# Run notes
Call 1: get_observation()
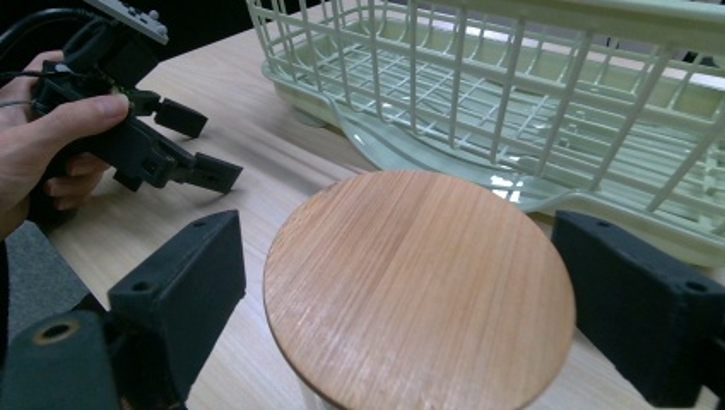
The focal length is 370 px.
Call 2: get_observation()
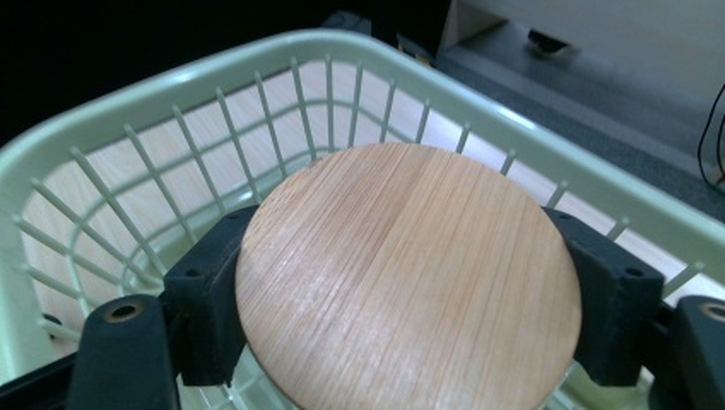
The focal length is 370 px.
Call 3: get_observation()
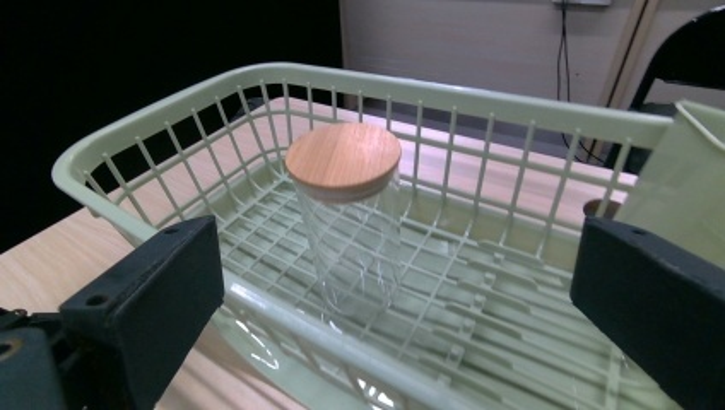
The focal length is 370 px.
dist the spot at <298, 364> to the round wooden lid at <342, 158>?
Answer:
16.6 cm
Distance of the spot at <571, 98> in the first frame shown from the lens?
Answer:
18.4 cm
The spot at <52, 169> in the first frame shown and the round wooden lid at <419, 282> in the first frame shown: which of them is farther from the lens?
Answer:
the spot at <52, 169> in the first frame shown
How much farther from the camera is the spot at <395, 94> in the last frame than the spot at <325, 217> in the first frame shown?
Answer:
22.5 cm
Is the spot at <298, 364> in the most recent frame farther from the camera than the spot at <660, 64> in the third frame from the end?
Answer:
yes
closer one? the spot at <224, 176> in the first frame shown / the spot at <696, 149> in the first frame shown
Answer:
the spot at <696, 149> in the first frame shown
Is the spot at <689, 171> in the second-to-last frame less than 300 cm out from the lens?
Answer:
yes
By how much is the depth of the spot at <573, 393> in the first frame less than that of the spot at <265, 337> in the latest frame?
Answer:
10.4 cm
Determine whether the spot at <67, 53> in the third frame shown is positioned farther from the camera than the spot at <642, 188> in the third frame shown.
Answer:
yes
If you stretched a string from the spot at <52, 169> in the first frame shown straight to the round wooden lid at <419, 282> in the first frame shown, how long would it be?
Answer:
27.4 cm
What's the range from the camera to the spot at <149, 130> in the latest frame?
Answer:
30.7 cm
